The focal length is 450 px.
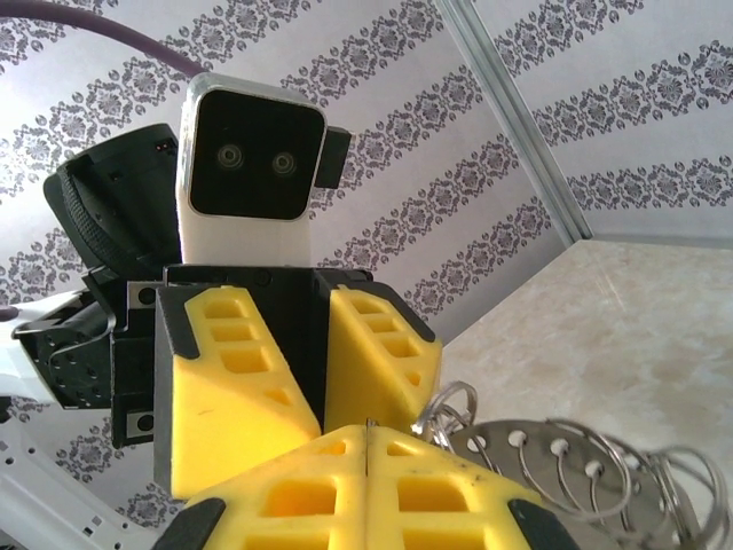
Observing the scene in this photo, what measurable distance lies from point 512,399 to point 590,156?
16.73 inches

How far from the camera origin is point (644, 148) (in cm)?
62.6

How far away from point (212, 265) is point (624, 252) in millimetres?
698

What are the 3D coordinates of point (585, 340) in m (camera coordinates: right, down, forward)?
(0.278, 0.078, 0.569)

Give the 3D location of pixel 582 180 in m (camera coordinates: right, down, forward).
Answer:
(0.373, -0.172, 0.776)

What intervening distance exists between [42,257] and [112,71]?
0.289 m

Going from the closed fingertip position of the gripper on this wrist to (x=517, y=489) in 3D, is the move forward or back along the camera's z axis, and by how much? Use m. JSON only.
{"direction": "back", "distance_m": 0.027}

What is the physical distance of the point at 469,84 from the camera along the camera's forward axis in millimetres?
779

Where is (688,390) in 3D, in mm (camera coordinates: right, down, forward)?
(305, 104, 422)

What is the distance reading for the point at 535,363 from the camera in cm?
59.2

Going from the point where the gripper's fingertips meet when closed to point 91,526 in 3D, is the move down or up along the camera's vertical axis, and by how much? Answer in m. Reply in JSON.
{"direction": "down", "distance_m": 0.188}

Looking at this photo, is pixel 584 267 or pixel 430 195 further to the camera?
pixel 430 195

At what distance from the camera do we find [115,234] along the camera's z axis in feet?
0.679

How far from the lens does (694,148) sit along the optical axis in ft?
1.841

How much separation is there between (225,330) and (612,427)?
0.441m

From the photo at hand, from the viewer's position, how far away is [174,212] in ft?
0.698

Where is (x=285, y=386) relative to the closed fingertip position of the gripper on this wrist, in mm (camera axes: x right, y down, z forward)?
(-19, -11, 10)

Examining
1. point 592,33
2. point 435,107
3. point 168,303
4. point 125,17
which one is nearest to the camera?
point 168,303

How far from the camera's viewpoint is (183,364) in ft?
0.329

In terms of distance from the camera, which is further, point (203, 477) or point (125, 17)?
point (125, 17)

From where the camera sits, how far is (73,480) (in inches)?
16.52

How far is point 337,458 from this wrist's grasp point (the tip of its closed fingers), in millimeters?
18

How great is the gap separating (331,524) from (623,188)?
2.574ft

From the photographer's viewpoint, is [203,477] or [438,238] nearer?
[203,477]

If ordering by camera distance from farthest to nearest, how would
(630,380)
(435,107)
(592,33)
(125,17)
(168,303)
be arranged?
(435,107) > (125,17) > (592,33) > (630,380) > (168,303)

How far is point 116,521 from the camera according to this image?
42.2 cm

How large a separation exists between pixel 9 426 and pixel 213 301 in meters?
0.402
